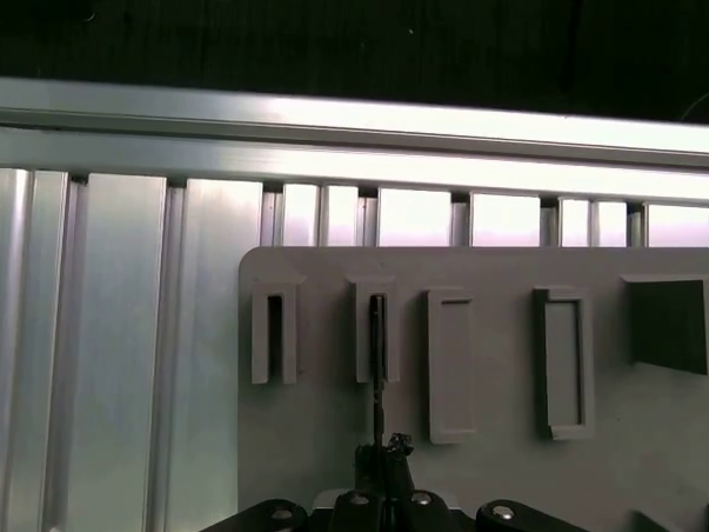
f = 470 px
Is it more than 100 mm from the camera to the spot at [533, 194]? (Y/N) Y
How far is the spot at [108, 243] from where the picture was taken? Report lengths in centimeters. 18.6 cm
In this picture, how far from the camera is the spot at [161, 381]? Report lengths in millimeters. 186 mm
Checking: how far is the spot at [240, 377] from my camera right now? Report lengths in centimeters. 18.4 cm
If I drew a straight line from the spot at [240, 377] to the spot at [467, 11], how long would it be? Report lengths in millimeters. 1108 mm
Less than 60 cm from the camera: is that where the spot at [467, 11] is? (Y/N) N
